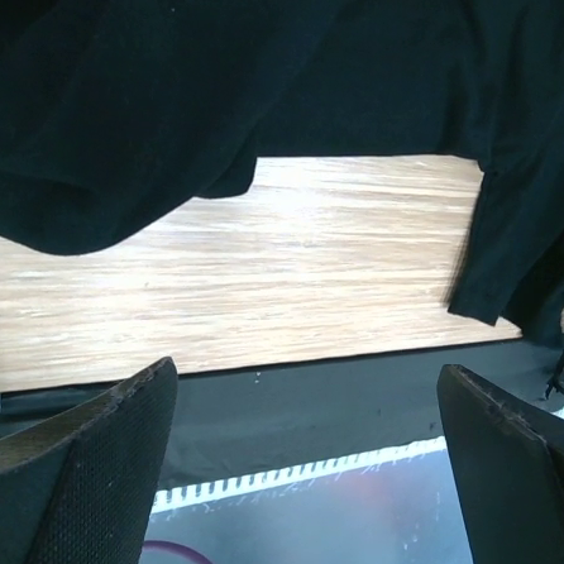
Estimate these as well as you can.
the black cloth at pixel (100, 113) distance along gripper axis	0.06 meters
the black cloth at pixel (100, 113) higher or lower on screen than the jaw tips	higher
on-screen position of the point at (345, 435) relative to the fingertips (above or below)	below
